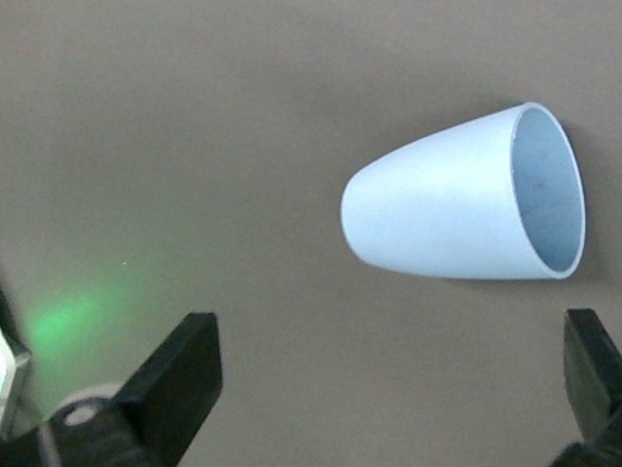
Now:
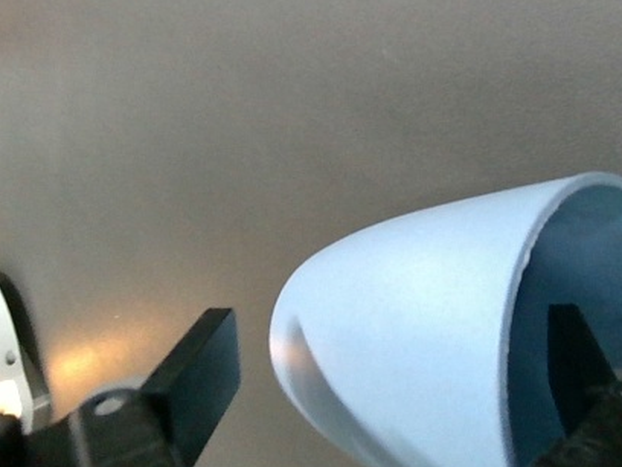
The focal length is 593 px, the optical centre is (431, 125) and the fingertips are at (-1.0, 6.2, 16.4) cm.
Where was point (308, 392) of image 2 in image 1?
[384, 256]
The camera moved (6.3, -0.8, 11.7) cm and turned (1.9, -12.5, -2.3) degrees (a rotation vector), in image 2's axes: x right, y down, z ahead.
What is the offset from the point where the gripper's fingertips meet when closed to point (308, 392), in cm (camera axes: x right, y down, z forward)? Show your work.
Match in image 1: (384, 256)
Lens distortion: small
Without the rotation = (384, 256) rotated by (-1.9, 12.5, 2.3) degrees = (508, 278)
Disparity in x = 508 - 308 = 200 px
Pixels from centre = 508 - 431 = 77 px
Depth = (focal length * move right - pixels from centre * move ahead) / disparity = (593 * 6.3 - 77 * 11.7) / 200 = (3735.9 - 900.9) / 200 = 2835 / 200 = 14.2 cm
Right of the camera = (x - centre x) * depth / focal length = (308 - 431) * 14.2 / 593 = -2.9 cm
Down from the camera = (y - centre y) * depth / focal length = (392 - 125) * 14.2 / 593 = 6.4 cm
Offset = (right, down, depth) - fingertips = (-2.9, 6.4, 14.2) - (-1.0, 6.2, 16.4) = (-1.9, 0.2, -2.2) cm
Between the fingers? yes
